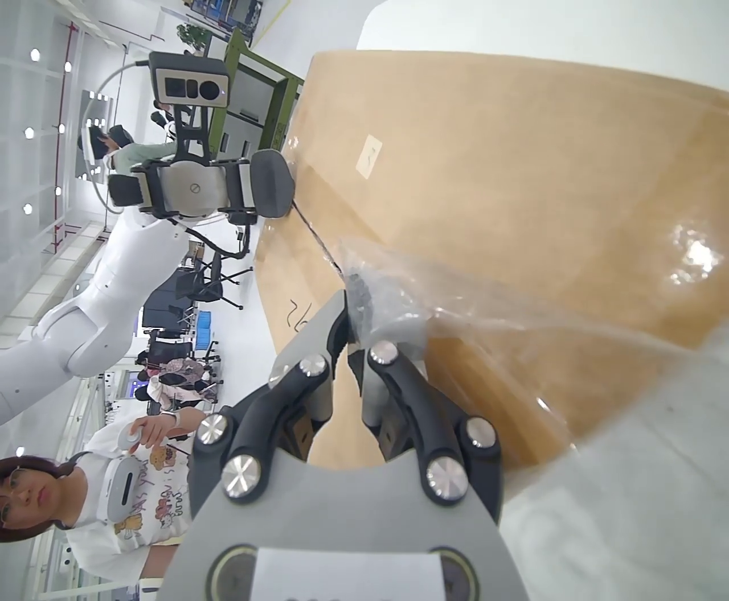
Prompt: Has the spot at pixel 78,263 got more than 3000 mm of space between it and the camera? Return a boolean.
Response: True

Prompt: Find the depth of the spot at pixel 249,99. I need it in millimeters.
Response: 1410 mm

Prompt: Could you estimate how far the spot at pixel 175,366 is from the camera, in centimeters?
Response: 340.0 cm

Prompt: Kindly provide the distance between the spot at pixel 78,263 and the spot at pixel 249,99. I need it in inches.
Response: 234.9 in

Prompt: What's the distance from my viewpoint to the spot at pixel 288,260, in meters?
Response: 0.248 m

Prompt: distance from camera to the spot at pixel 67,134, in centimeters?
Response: 466.5 cm

